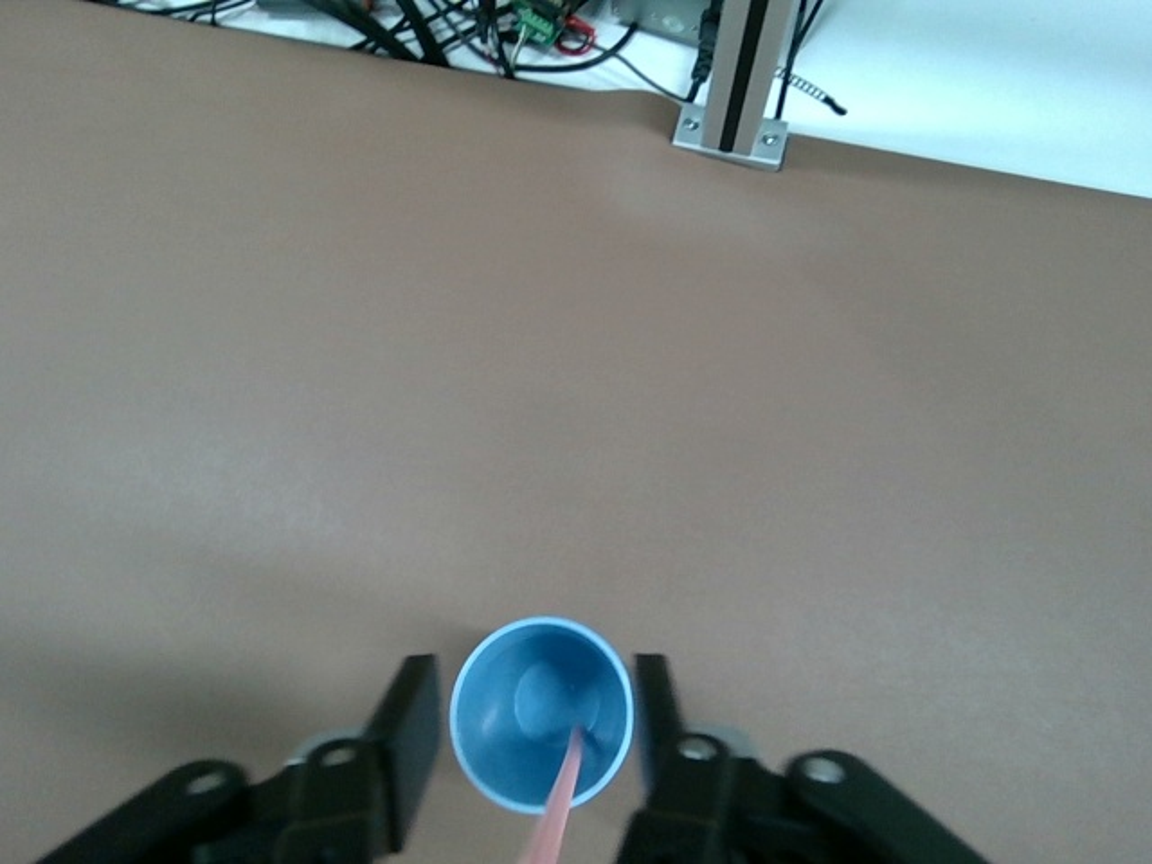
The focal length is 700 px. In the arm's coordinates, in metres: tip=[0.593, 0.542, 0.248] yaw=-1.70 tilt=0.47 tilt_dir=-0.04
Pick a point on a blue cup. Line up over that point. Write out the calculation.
Blue cup: at (542, 675)
Going straight down, the gripper lands at: (579, 690)
Offset right in the image ~ -0.019 m
Offset up in the image ~ 0.008 m
Image right, in the arm's axes = (cos(yaw), sin(yaw)) = (cos(-1.70), sin(-1.70)) = (-0.129, -0.992)
Image up, in the arm's axes = (-sin(yaw), cos(yaw)) = (0.992, -0.129)
Move = offset right * image right + offset up * image up = -0.019 * (-0.129, -0.992) + 0.008 * (0.992, -0.129) = (0.010, 0.018) m
Goal = tip + move = (0.593, 0.542) + (0.010, 0.018) = (0.603, 0.560) m
Length of the move = sqrt(0.010**2 + 0.018**2) = 0.021 m
Already lined up (within 0.02 m)? 0.021 >= 0.02, so no
